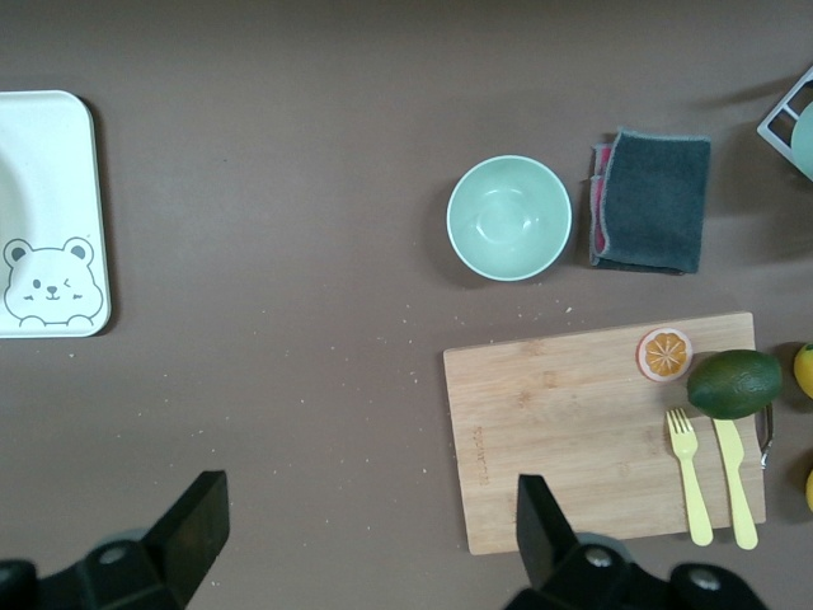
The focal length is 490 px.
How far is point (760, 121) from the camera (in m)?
0.51
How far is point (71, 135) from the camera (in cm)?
53.5
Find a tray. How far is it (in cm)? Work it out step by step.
Pixel: (51, 254)
Endpoints: (55, 90), (55, 337)
Apparent size = 337 − 90 = 247 px
Physical size ≈ 27.3 cm
Depth = focal length × physical size / apparent size = 490 × 27.3 / 247 = 54.2 cm
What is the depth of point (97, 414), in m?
0.57
